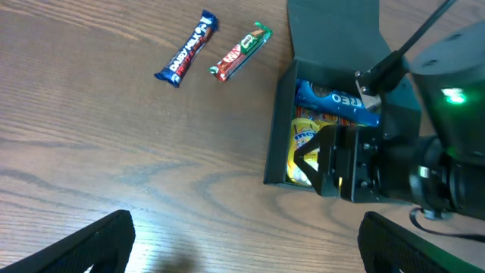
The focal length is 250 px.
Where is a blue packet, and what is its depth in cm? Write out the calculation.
Pixel: (323, 99)
Edge pixels: (335, 115), (342, 91)
Span in the image = √((342 − 335)² + (115 − 91)²) = 25 px
Real span ≈ 3.9 cm
Depth = focal length × real span ÷ span in the image = 250 × 3.9 ÷ 25 = 39.0 cm
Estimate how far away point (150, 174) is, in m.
0.360
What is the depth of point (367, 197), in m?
0.209
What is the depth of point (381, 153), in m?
0.209
